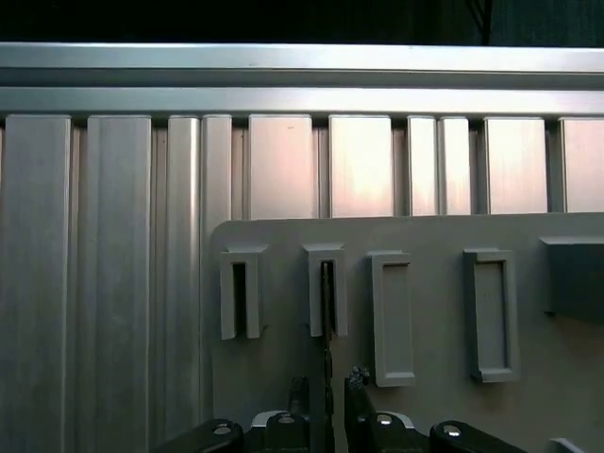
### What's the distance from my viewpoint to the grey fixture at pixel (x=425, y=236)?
178 mm

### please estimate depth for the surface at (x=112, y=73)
182 mm

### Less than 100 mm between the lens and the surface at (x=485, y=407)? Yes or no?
no

